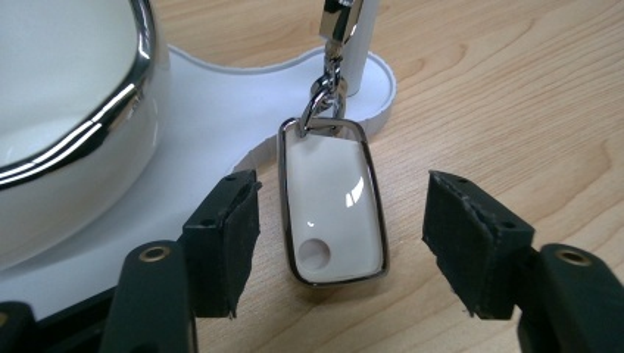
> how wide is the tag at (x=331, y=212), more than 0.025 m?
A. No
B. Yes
B. Yes
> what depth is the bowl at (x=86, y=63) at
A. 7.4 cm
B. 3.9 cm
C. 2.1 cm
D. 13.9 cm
D. 13.9 cm
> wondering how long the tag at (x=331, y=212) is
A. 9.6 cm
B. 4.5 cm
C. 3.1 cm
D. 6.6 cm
D. 6.6 cm
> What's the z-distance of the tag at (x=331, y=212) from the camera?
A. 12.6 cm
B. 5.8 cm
A. 12.6 cm
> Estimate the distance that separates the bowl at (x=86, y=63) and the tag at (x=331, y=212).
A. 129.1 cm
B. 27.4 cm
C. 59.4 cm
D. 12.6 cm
D. 12.6 cm
